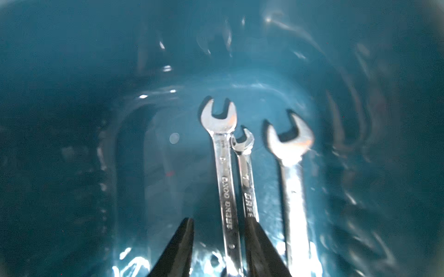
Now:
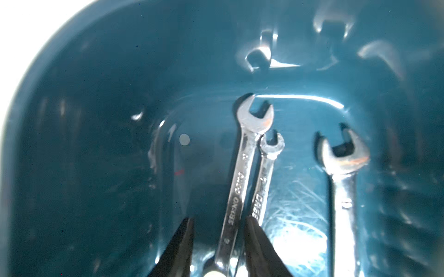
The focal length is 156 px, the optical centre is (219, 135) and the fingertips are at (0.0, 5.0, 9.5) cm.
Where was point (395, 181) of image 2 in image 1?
[339, 161]
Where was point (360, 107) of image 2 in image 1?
[302, 92]
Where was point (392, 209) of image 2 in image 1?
[339, 191]
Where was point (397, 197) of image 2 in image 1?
[341, 178]
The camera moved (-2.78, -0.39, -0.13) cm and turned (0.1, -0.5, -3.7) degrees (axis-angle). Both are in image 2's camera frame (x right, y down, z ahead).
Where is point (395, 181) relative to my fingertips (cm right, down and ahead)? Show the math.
Match in image 1: (339, 161)
Lens distortion: small
Without the rotation = (339, 161) rotated by (-0.1, 0.5, 3.7) degrees = (339, 169)
Parallax in x = 339 - 395 = -56 px
Pixels from centre = 339 - 219 = 120 px
Depth = (focal length * move right - pixels from centre * move ahead) / parallax = (156 * (-2.78) - 120 * (-0.13)) / (-56) = (-433.68 - (-15.6)) / (-56) = -418.08 / (-56) = 7.5 cm
Right of the camera ~ 8.5 cm
Down from the camera ~ 2.0 cm
From the fingertips = (right, down, depth) - fingertips = (8.5, 2.0, 7.5) - (0.0, 5.0, 9.5) = (8.5, -3.0, -2.0) cm
Would closing now pinch that exact spot? no
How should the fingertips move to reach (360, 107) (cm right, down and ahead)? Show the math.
Match in image 1: (302, 92)
Lens distortion: small
Without the rotation = (302, 92) rotated by (-0.1, 0.5, 3.7) degrees = (306, 98)
Parallax in x = 306 - 360 = -54 px
Pixels from centre = 306 - 219 = 87 px
Depth = (focal length * move right - pixels from centre * move ahead) / parallax = (156 * (-2.78) - 87 * (-0.13)) / (-54) = (-433.68 - (-11.31)) / (-54) = -422.37 / (-54) = 7.8 cm
Right of the camera = (x - centre x) * depth / focal length = (360 - 219) * 7.8 / 156 = 7.0 cm
Down from the camera = (y - centre y) * depth / focal length = (107 - 135) * 7.8 / 156 = -1.4 cm
From the fingertips = (right, down, depth) - fingertips = (7.0, -1.4, 7.8) - (0.0, 5.0, 9.5) = (7.0, -6.4, -1.7) cm
Would closing now pinch that exact spot? no
